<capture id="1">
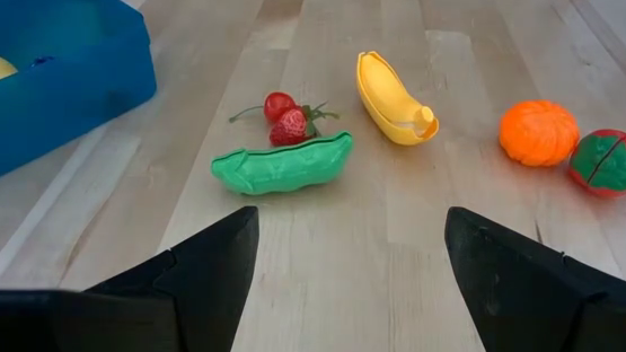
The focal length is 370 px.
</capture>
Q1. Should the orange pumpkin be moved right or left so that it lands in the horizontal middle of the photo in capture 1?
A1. left

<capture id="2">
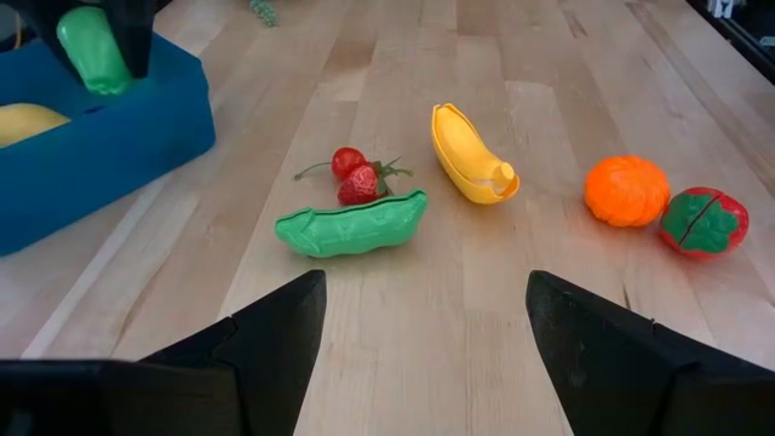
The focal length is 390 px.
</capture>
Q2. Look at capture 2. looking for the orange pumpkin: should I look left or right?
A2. right

